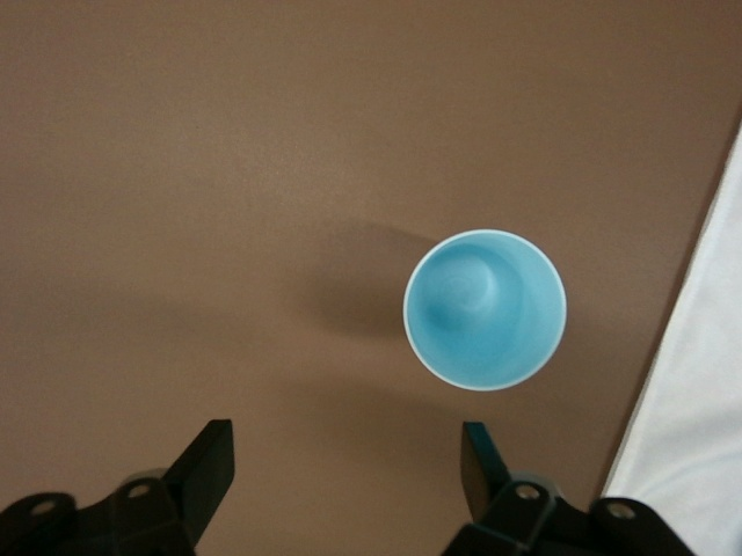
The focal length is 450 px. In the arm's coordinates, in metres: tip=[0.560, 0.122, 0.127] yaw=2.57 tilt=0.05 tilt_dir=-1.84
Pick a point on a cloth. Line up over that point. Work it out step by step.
Cloth: at (678, 462)
Going straight down, the gripper lands at: (362, 369)
Gap right in the picture ~ 0.211 m
Gap up in the picture ~ -0.067 m
Picture right, in the arm's axes = (cos(yaw), sin(yaw)) = (cos(2.57), sin(2.57)) = (-0.841, 0.541)
Picture up, in the arm's axes = (-sin(yaw), cos(yaw)) = (-0.541, -0.841)
Move = gap right * picture right + gap up * picture up = 0.211 * (-0.841, 0.541) + (-0.067) * (-0.541, -0.841) = (-0.141, 0.170) m
Target = tip + move = (0.560, 0.122) + (-0.141, 0.170) = (0.419, 0.292) m
Distance to move = sqrt((-0.141)**2 + 0.170**2) = 0.221 m
Lined up to begin with (within 0.02 m)? 0.221 >= 0.02, so no
